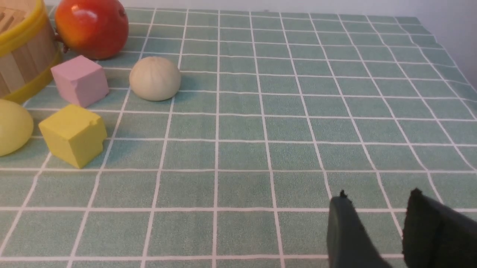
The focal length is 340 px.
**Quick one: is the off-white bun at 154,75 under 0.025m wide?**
no

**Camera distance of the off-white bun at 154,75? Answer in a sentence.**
From the lens, the off-white bun at 154,75 is about 0.344m away.

